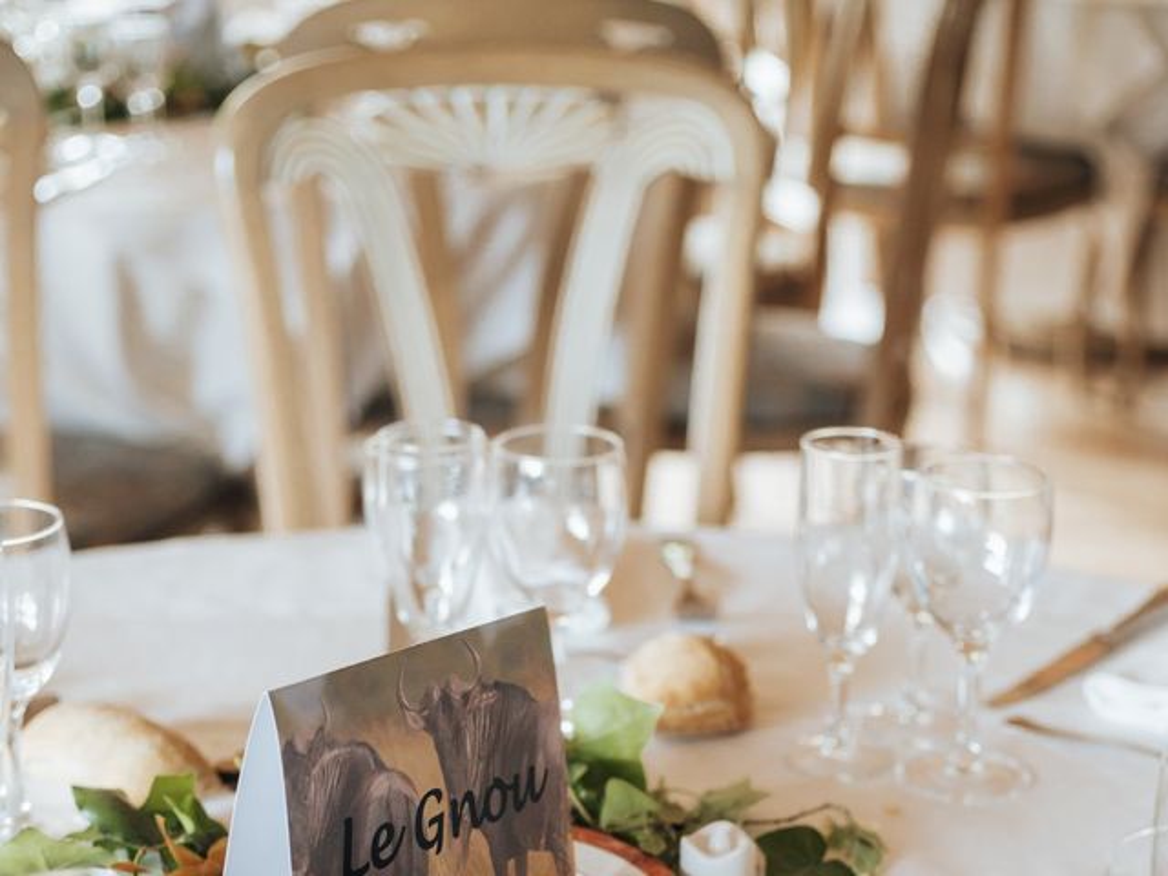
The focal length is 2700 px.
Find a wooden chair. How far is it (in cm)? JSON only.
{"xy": [486, 141], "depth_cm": 213.0}
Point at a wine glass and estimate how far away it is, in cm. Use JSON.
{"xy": [845, 577], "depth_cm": 136.5}
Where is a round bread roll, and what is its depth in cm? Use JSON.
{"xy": [110, 750], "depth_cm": 127.9}
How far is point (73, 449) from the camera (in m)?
2.644
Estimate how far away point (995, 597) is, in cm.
134.7
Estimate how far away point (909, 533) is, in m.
1.357
